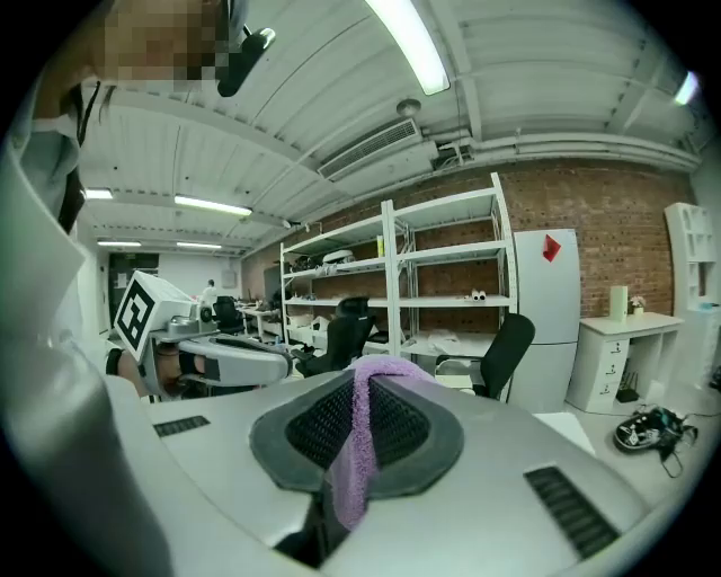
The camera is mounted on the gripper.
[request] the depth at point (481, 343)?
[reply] The z-distance from the camera to point (481, 343) is 1337 millimetres.
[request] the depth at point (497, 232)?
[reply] The z-distance from the camera to point (497, 232) is 1464 millimetres.
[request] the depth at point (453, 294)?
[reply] The z-distance from the camera to point (453, 294) is 1821 millimetres.
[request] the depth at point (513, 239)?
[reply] The z-distance from the camera to point (513, 239) is 1001 millimetres.
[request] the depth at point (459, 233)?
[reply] The z-distance from the camera to point (459, 233) is 1764 millimetres.
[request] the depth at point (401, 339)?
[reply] The z-distance from the camera to point (401, 339) is 1584 millimetres.
